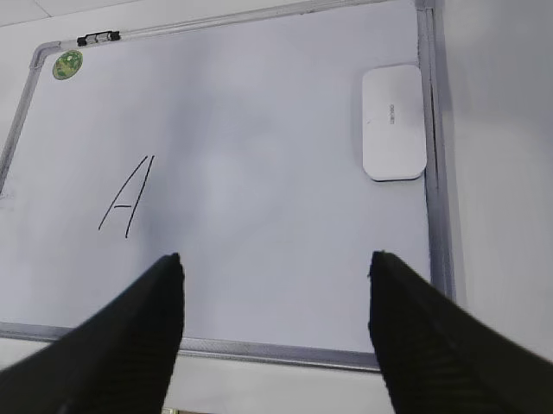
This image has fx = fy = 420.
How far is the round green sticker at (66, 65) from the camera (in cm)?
64.8
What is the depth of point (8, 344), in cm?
51.3
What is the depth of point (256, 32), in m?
0.572
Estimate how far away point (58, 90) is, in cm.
64.3
